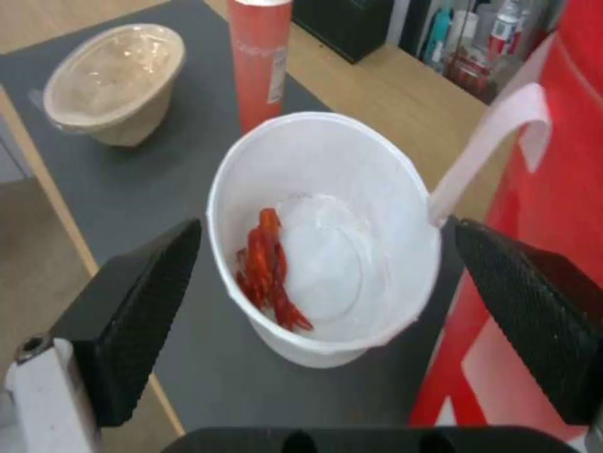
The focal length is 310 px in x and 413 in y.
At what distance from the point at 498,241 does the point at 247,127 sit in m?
0.396

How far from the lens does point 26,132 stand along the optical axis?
44.5cm

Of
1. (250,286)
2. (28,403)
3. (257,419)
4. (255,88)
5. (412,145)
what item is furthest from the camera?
(412,145)

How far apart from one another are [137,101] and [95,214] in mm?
121

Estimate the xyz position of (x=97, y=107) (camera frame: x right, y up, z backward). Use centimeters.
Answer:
(-30.3, 13.0, -44.4)

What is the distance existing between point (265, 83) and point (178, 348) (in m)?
0.261

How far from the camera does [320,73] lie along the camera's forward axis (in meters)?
0.609

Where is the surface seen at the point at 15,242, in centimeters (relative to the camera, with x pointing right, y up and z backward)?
(-115.6, -5.2, -121.0)

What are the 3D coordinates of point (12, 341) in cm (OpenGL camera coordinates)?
(-100.3, -30.2, -104.2)

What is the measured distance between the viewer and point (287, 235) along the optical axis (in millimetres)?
398

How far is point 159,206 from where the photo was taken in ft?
1.330

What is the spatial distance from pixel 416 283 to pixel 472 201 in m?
0.240

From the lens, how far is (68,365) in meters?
0.064

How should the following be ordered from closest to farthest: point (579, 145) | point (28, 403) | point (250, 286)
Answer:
point (28, 403)
point (579, 145)
point (250, 286)

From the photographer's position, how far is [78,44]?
56.1 cm

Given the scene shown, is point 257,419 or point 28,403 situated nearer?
point 28,403

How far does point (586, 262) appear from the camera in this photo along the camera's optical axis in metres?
0.114

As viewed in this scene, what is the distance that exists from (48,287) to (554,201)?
58.56 inches

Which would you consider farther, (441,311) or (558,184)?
(441,311)

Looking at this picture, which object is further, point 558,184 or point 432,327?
point 432,327

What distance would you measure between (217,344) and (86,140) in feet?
1.061

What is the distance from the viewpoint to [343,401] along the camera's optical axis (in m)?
0.310

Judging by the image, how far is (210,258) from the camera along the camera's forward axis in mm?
374
